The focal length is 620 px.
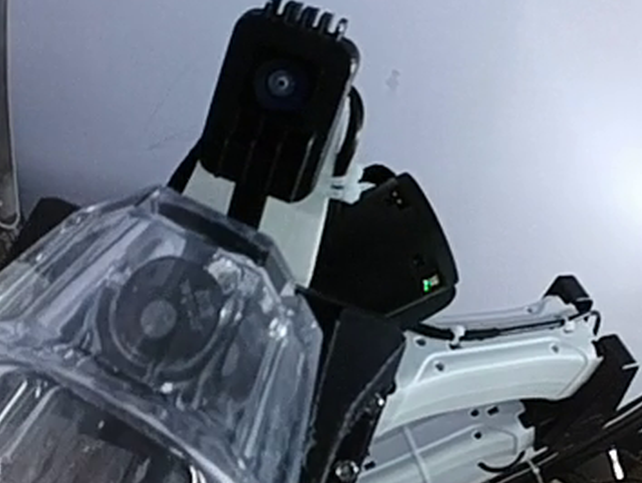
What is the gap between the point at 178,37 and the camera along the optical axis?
0.609 metres

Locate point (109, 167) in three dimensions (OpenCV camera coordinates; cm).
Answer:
(-22.5, -7.5, 63.4)

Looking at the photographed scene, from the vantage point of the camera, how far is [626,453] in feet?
2.438

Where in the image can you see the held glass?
(68, 433)

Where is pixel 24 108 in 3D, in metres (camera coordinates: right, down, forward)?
(-0.324, -0.138, 0.614)

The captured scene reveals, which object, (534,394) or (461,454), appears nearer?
(534,394)

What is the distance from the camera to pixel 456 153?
0.649m

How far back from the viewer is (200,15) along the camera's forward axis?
23.81 inches

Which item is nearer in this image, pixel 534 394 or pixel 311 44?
pixel 311 44

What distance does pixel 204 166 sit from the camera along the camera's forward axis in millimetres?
182

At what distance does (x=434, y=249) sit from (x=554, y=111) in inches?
18.07

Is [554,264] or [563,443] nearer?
[563,443]

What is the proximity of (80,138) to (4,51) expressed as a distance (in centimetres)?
23.9

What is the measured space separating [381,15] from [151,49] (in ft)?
0.795

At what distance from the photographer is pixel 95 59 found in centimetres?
60.8

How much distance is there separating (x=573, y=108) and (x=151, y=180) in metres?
0.468

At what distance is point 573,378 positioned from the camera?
0.399m

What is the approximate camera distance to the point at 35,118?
0.618m
